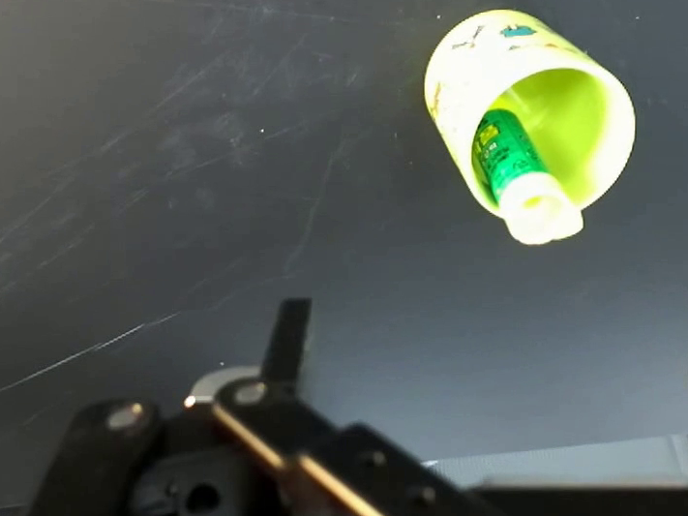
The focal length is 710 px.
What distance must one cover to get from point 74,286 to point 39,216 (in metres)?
0.054

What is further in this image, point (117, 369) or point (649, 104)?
point (117, 369)

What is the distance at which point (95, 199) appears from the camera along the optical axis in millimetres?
434

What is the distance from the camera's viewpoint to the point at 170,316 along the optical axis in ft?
1.601

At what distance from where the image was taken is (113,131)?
41.2 centimetres

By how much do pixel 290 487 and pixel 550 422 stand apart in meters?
0.545

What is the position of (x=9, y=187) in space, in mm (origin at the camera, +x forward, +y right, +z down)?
(423, -195, -41)

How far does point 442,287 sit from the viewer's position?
503mm

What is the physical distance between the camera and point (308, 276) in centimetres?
48.4

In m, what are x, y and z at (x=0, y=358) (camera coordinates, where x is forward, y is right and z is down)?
(0.491, -0.230, 0.068)

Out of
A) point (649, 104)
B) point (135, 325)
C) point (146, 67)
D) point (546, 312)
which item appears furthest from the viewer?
point (546, 312)

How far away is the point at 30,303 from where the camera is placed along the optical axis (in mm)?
470

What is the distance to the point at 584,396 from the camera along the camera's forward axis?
1.922 ft

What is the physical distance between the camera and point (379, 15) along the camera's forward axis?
392mm

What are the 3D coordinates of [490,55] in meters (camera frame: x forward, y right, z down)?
(0.348, 0.073, -0.100)

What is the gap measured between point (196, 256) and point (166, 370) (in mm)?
100

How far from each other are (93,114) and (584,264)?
0.342m

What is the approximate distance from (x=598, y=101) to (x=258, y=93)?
0.188 m

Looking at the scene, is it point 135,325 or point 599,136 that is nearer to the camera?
point 599,136

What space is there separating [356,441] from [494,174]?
0.271 meters

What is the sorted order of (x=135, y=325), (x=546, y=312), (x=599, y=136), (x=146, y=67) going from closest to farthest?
(x=599, y=136) < (x=146, y=67) < (x=135, y=325) < (x=546, y=312)

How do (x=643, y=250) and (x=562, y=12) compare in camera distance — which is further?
(x=643, y=250)

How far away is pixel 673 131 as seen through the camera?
455 mm
